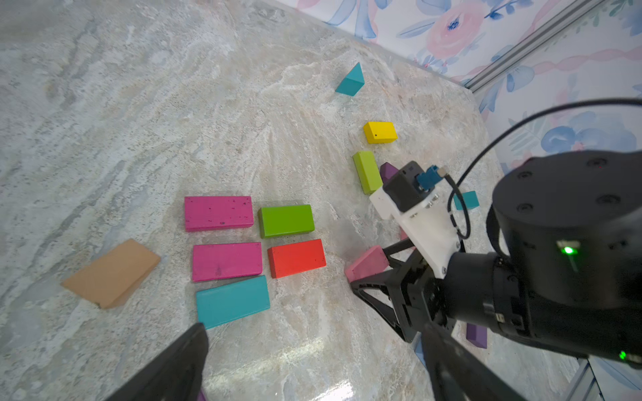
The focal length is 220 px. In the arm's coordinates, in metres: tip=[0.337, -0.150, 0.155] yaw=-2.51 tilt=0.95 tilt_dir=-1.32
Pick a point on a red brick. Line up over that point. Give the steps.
Red brick: pixel (296, 257)
Spot straight below the gripper: (248, 315)
Error right in the picture ≈ 0.043 m
Error up in the picture ≈ 0.053 m
Picture right, in the arm's axes = (cos(yaw), sin(yaw)) = (cos(-2.51), sin(-2.51)) = (-0.807, -0.590)
Picture up, in the arm's axes = (-sin(yaw), cos(yaw)) = (0.590, -0.807)
Move = error right * picture right + error up * picture up = 0.043 * (-0.807, -0.590) + 0.053 * (0.590, -0.807) = (-0.003, -0.068) m
New position = tip + move = (0.337, -0.150) + (-0.003, -0.068) = (0.334, -0.218) m
Length of the move = sqrt((-0.003)^2 + (-0.068)^2) = 0.068 m
Lined up before the move (within 0.02 m)? 0.068 >= 0.02, so no
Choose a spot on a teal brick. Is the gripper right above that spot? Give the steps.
Teal brick: pixel (231, 301)
Spot straight below the gripper: (248, 315)
Error right in the picture ≈ -0.016 m
Error up in the picture ≈ 0.012 m
Picture right, in the arm's axes = (cos(yaw), sin(yaw)) = (cos(-2.51), sin(-2.51)) = (-0.807, -0.590)
Picture up, in the arm's axes = (-sin(yaw), cos(yaw)) = (0.590, -0.807)
Move = error right * picture right + error up * picture up = -0.016 * (-0.807, -0.590) + 0.012 * (0.590, -0.807) = (0.020, 0.000) m
New position = tip + move = (0.337, -0.150) + (0.020, 0.000) = (0.357, -0.150) m
Length of the move = sqrt(0.020^2 + 0.000^2) = 0.02000 m
Lined up (within 0.02 m)? 0.02000 >= 0.02, so no
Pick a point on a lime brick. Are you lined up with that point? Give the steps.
Lime brick: pixel (365, 172)
Spot straight below the gripper: (248, 315)
Error right in the picture ≈ 0.148 m
Error up in the picture ≈ 0.174 m
Picture right, in the arm's axes = (cos(yaw), sin(yaw)) = (cos(-2.51), sin(-2.51)) = (-0.807, -0.590)
Picture up, in the arm's axes = (-sin(yaw), cos(yaw)) = (0.590, -0.807)
Move = error right * picture right + error up * picture up = 0.148 * (-0.807, -0.590) + 0.174 * (0.590, -0.807) = (-0.017, -0.228) m
New position = tip + move = (0.337, -0.150) + (-0.017, -0.228) = (0.320, -0.378) m
Length of the move = sqrt((-0.017)^2 + (-0.228)^2) = 0.229 m
Lined up (within 0.02 m)? 0.229 >= 0.02, so no
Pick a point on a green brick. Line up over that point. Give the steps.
Green brick: pixel (286, 220)
Spot straight below the gripper: (248, 315)
Error right in the picture ≈ 0.030 m
Error up in the picture ≈ 0.088 m
Picture right, in the arm's axes = (cos(yaw), sin(yaw)) = (cos(-2.51), sin(-2.51)) = (-0.807, -0.590)
Picture up, in the arm's axes = (-sin(yaw), cos(yaw)) = (0.590, -0.807)
Move = error right * picture right + error up * picture up = 0.030 * (-0.807, -0.590) + 0.088 * (0.590, -0.807) = (0.028, -0.089) m
New position = tip + move = (0.337, -0.150) + (0.028, -0.089) = (0.365, -0.239) m
Length of the move = sqrt(0.028^2 + (-0.089)^2) = 0.093 m
Lined up before the move (within 0.02 m)? 0.093 >= 0.02, so no
